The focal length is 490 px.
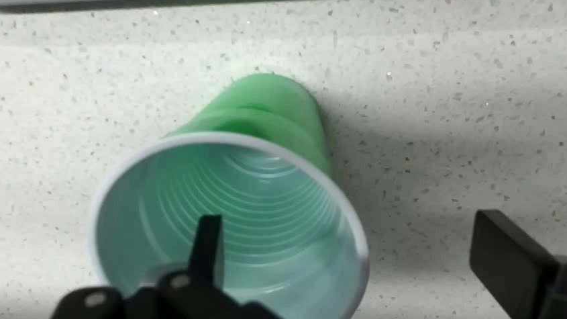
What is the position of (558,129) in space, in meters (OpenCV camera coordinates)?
(0.131, -0.014, 0.244)

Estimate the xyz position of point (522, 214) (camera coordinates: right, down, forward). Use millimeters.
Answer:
(125, 29, 265)

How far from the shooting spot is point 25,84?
26.0 cm

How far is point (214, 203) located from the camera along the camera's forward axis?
8.49 inches

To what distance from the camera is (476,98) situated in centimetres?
24.2

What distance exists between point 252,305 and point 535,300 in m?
0.079

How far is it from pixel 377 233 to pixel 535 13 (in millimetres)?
131

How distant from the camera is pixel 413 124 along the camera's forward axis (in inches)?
9.85

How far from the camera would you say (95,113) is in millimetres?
264

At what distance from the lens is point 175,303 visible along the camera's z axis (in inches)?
4.16

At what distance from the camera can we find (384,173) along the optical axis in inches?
10.36

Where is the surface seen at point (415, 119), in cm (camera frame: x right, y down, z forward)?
(6.5, -2.0, 24.9)

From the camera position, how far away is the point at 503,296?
0.145m

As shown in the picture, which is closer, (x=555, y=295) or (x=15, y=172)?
(x=555, y=295)

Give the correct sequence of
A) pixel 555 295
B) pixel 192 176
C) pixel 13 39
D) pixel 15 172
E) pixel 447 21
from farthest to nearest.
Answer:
pixel 15 172 → pixel 13 39 → pixel 447 21 → pixel 192 176 → pixel 555 295

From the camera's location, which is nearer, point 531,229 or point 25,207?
point 531,229

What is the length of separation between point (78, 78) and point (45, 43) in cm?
2.3

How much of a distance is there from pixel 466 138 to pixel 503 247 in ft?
0.377

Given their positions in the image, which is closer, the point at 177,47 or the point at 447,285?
the point at 177,47

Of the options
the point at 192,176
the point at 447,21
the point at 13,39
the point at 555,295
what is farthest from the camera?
the point at 13,39

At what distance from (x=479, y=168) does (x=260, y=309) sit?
0.631 ft

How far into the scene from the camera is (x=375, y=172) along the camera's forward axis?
26.3cm

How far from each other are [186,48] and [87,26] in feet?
0.166
